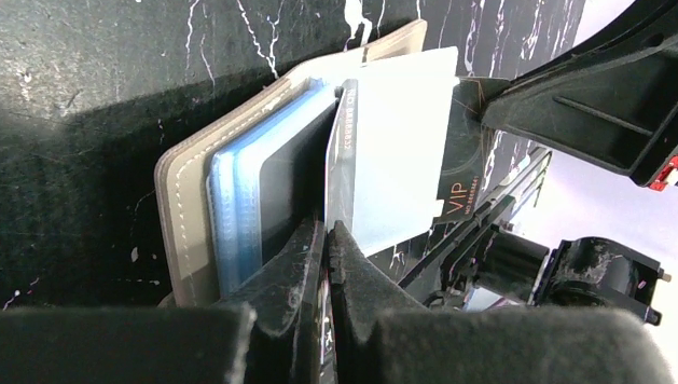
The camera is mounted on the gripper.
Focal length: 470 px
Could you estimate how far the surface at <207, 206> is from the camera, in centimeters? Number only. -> 11.5
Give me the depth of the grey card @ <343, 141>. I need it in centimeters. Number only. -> 16.3
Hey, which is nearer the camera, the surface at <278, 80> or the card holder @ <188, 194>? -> card holder @ <188, 194>
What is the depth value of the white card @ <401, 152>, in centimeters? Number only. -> 19.8
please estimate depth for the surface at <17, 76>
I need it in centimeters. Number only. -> 8.5
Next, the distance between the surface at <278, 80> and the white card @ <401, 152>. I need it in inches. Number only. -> 3.0
